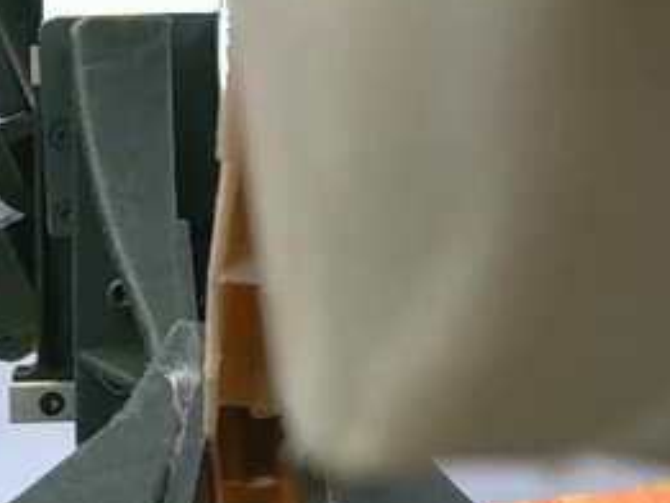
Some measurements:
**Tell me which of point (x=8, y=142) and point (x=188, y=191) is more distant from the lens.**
point (x=8, y=142)

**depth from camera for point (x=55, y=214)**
25.2 cm

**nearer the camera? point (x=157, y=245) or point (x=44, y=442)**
point (x=157, y=245)

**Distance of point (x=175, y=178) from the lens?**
22.9 cm

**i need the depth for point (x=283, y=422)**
10.8 cm

